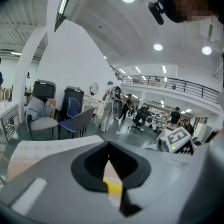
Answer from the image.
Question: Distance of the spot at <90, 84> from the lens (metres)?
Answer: 2.60m

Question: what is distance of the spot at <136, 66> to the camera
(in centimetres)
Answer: 643cm

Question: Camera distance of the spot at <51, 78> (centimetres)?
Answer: 148cm

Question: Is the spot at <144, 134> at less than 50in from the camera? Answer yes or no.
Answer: No

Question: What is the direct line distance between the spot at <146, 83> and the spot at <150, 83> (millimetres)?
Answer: 427mm

